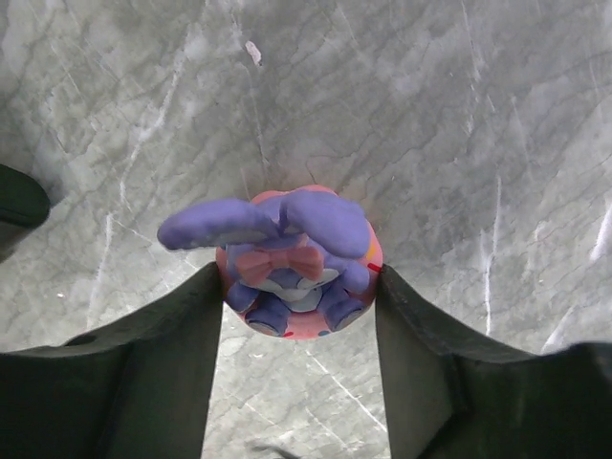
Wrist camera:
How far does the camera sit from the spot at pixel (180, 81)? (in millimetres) around 129 millimetres
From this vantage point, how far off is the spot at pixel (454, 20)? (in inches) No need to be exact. around 5 inches
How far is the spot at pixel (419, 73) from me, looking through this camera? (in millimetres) around 129 millimetres
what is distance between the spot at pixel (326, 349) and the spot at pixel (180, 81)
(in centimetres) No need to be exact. around 12 centimetres
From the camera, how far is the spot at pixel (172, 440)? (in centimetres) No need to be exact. around 8 centimetres
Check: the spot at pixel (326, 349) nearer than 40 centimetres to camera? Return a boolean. true
